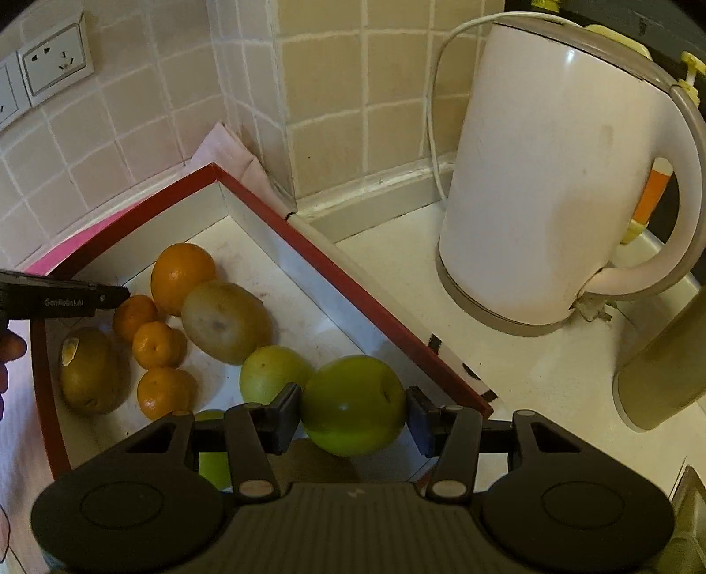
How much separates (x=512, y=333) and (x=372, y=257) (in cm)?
15.5

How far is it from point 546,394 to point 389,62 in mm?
320

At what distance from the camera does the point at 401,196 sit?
1.142 ft

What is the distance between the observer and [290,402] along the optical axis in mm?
115

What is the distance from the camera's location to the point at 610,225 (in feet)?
0.55

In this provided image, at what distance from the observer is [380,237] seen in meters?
0.34

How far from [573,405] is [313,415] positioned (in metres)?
0.23

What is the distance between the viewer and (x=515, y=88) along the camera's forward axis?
0.15m

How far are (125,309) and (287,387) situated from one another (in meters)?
0.17

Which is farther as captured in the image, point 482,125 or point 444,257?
point 444,257

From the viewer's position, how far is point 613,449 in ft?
0.65

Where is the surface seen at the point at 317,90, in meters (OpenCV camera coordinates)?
(-0.032, -0.179, 0.218)

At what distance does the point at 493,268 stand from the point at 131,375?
30.5 centimetres

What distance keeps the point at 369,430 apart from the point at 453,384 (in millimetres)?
60

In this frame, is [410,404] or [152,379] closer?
[410,404]

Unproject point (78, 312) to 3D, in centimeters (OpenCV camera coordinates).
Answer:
(-18.4, 0.0, 15.7)

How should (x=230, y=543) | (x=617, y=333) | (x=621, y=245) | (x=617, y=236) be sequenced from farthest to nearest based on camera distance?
1. (x=621, y=245)
2. (x=617, y=333)
3. (x=617, y=236)
4. (x=230, y=543)

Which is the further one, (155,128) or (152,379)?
(155,128)

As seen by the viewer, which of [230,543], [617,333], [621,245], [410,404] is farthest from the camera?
[621,245]

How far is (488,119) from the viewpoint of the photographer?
0.618 ft

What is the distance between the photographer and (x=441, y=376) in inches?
6.39

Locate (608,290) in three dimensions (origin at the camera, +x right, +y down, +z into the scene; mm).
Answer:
(197, -17, 199)

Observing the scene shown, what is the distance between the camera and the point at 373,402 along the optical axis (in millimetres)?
119
